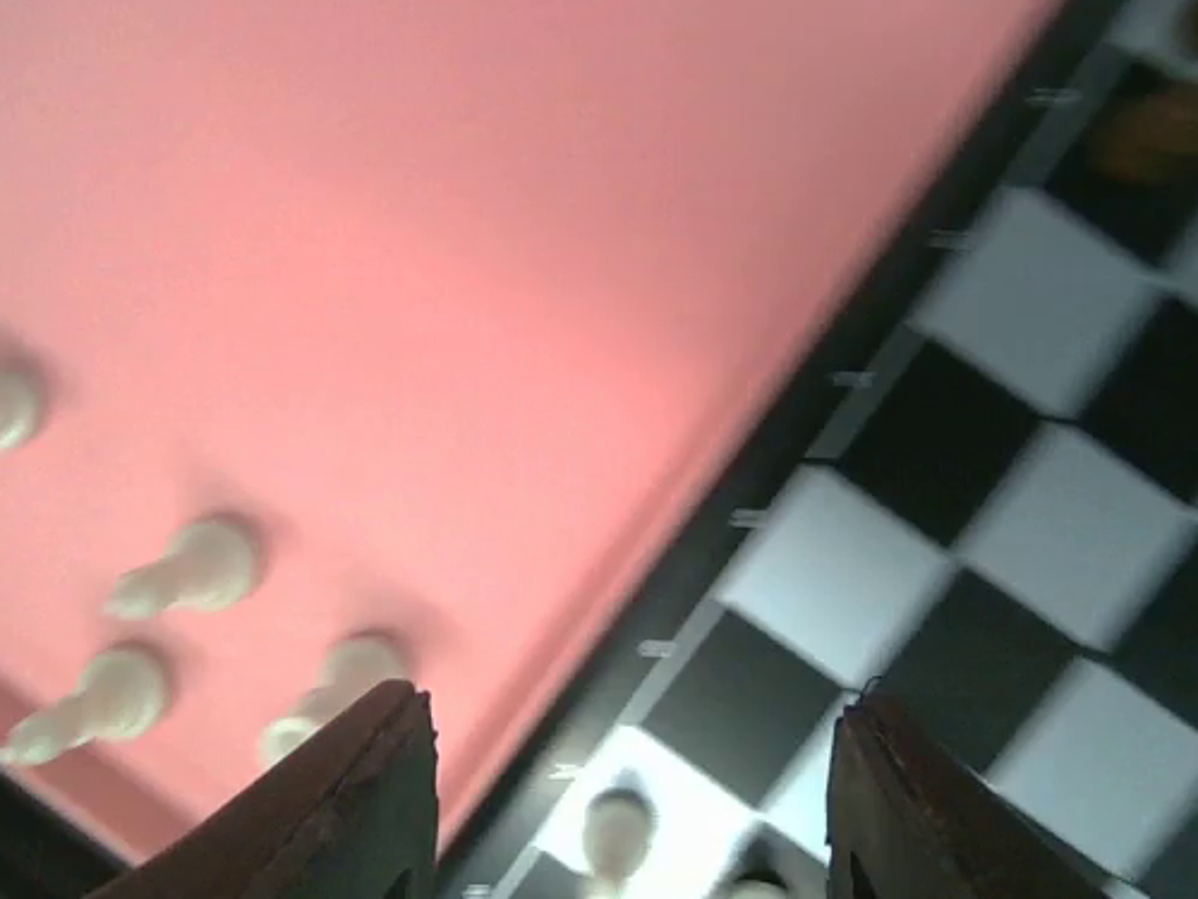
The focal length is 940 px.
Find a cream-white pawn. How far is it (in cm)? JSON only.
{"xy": [118, 698], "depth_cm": 19.7}
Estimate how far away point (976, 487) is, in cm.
17.9
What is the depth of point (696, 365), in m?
0.194
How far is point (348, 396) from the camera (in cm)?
20.0
